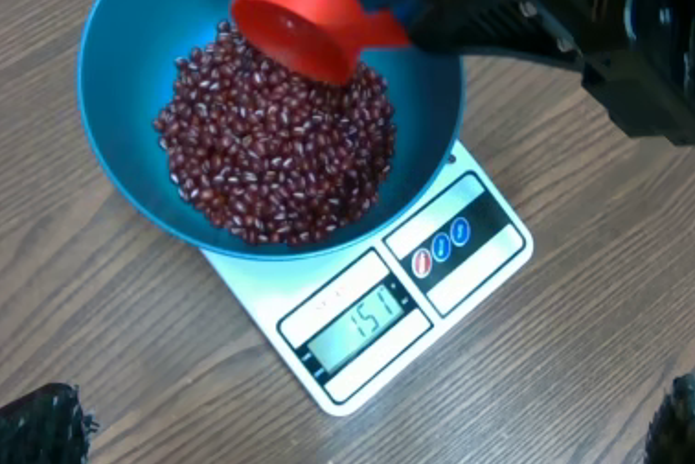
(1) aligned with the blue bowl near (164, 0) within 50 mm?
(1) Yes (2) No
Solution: (2) No
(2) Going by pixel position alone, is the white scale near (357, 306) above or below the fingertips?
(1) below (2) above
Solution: (2) above
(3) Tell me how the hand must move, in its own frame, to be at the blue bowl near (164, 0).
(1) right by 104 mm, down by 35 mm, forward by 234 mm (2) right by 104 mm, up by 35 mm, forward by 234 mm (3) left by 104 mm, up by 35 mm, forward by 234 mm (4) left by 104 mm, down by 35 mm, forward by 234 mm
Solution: (3) left by 104 mm, up by 35 mm, forward by 234 mm
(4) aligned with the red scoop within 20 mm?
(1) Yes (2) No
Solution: (2) No
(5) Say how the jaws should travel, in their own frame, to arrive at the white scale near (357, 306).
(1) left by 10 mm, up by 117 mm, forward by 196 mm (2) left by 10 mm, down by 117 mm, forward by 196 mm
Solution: (2) left by 10 mm, down by 117 mm, forward by 196 mm
